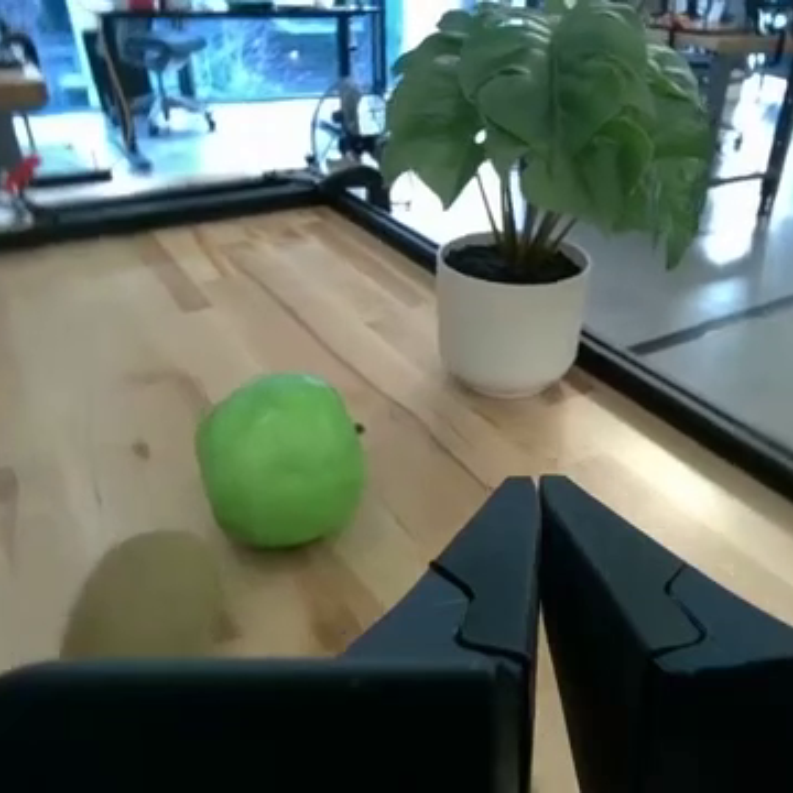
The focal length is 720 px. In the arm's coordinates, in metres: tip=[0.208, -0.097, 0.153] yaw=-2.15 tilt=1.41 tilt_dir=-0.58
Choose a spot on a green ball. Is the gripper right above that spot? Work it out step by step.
Green ball: at (278, 432)
Spot straight below the gripper: below the image
Gap right in the image ≈ -0.096 m
Gap up in the image ≈ 0.168 m
Image right, in the arm's axes = (cos(yaw), sin(yaw)) = (cos(-2.15), sin(-2.15)) = (-0.547, -0.837)
Image up, in the arm's axes = (-sin(yaw), cos(yaw)) = (0.837, -0.547)
Move = gap right · image right + gap up · image up = -0.096 · (-0.547, -0.837) + 0.168 · (0.837, -0.547) = (0.193, -0.012) m
New position = tip + move = (0.208, -0.097) + (0.193, -0.012) = (0.401, -0.109) m
Length of the move = √(0.193² + (-0.012)²) = 0.193 m
Lined up (within 0.02 m)? 0.193 ≥ 0.02, so no
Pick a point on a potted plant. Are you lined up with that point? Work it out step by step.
Potted plant: at (538, 91)
Spot straight below the gripper: below the image
Gap right in the image ≈ 0.015 m
Gap up in the image ≈ 0.257 m
Image right, in the arm's axes = (cos(yaw), sin(yaw)) = (cos(-2.15), sin(-2.15)) = (-0.547, -0.837)
Image up, in the arm's axes = (-sin(yaw), cos(yaw)) = (0.837, -0.547)
Move = gap right · image right + gap up · image up = 0.015 · (-0.547, -0.837) + 0.257 · (0.837, -0.547) = (0.207, -0.153) m
New position = tip + move = (0.208, -0.097) + (0.207, -0.153) = (0.415, -0.250) m
Length of the move = √(0.207² + (-0.153)²) = 0.257 m
Lined up (within 0.02 m)? 0.257 ≥ 0.02, so no
